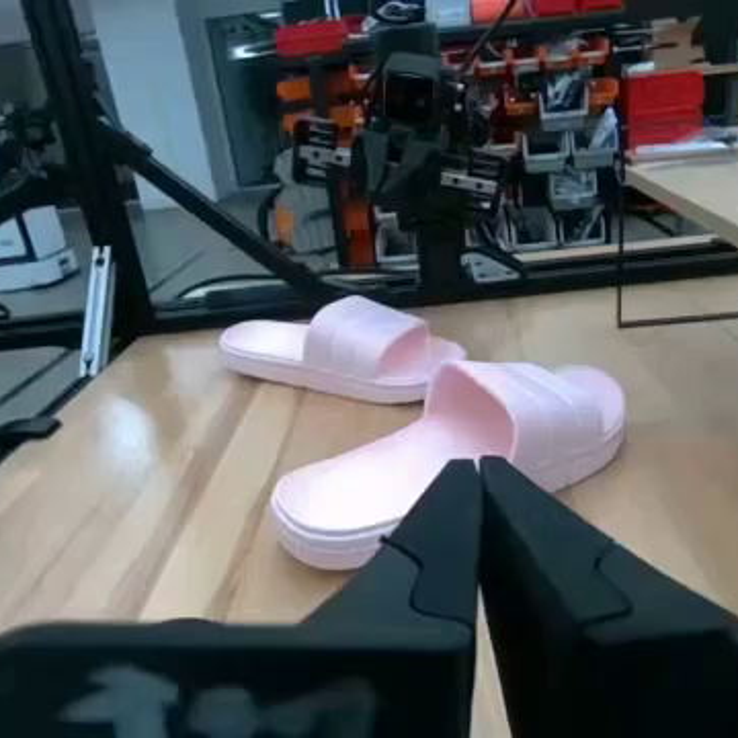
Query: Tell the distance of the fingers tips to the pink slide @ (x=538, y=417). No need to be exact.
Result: 28cm.
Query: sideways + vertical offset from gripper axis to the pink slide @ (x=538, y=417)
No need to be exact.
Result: 6cm right / 10cm down.
